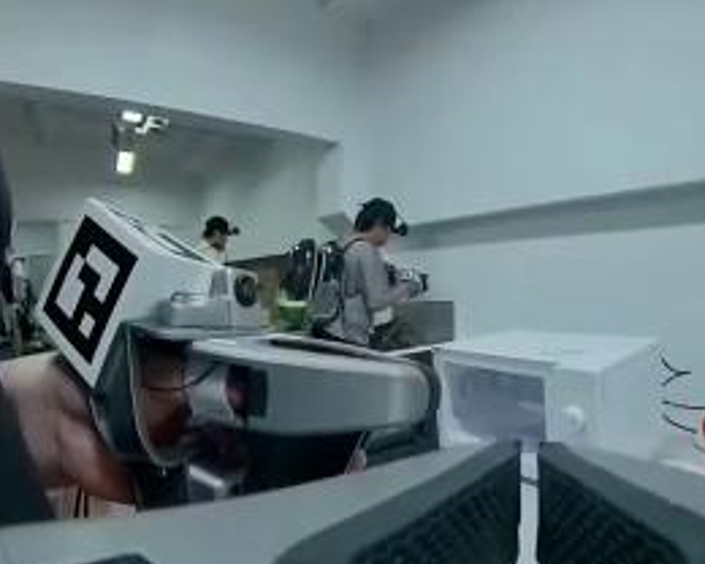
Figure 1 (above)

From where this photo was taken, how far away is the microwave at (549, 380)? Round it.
0.6 meters

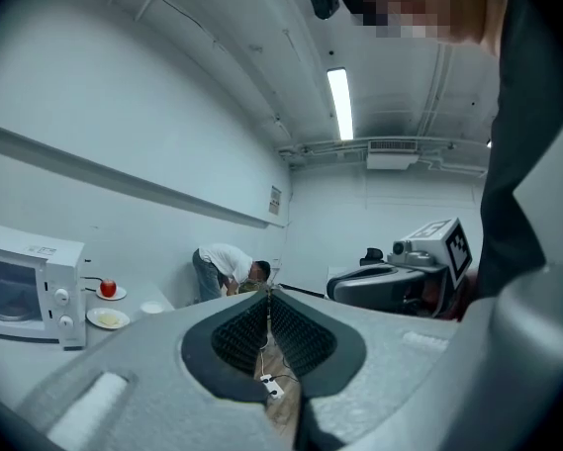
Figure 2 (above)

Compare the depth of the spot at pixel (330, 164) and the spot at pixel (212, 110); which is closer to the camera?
the spot at pixel (212, 110)

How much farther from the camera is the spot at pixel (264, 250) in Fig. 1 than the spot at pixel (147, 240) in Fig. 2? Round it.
3.6 meters

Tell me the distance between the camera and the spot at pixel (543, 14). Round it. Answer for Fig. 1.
1.6 meters

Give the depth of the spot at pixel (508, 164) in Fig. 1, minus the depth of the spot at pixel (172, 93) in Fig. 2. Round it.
0.9 meters

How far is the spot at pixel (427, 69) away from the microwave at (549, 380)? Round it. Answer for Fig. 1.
2.3 meters

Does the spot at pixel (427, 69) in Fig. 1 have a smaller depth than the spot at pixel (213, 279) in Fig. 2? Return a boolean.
false

